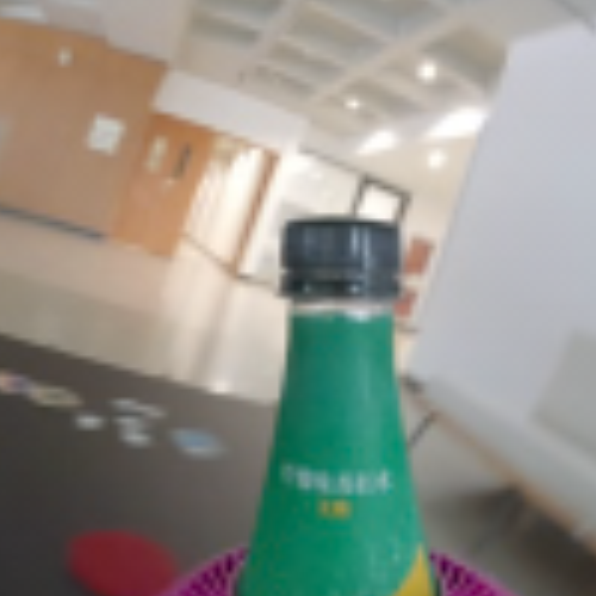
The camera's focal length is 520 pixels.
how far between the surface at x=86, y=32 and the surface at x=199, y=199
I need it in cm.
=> About 314 centimeters
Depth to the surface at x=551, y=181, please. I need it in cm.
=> About 294 centimeters
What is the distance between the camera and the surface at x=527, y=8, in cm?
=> About 314 centimeters
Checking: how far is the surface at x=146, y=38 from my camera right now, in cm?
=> About 611 centimeters
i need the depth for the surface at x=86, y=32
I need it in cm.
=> About 638 centimeters
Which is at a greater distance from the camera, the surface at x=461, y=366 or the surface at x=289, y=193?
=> The surface at x=289, y=193
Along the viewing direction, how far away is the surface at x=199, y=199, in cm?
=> About 742 centimeters
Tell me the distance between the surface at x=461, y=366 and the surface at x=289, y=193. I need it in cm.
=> About 495 centimeters
